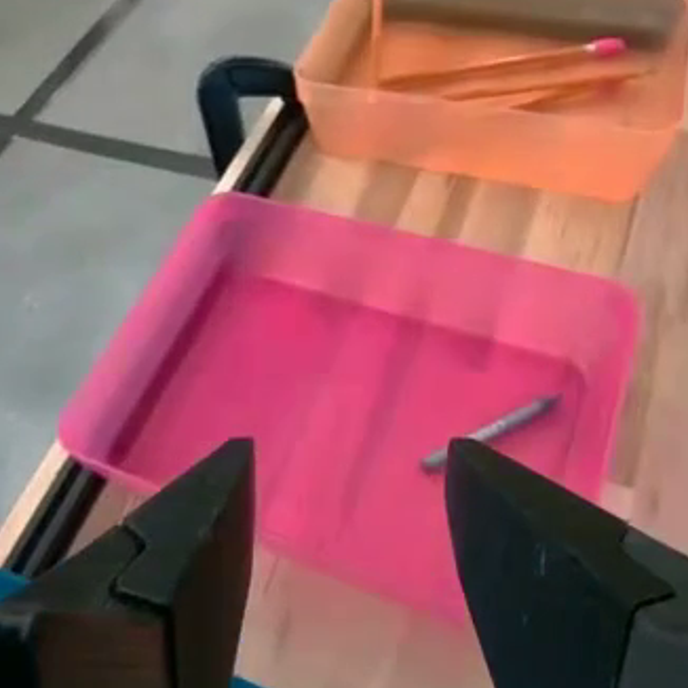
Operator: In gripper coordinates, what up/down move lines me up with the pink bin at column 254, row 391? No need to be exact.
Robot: 11 centimetres down.
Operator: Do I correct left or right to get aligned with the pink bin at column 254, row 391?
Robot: Left.
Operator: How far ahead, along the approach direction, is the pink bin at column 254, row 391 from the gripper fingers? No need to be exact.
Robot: 29 centimetres.
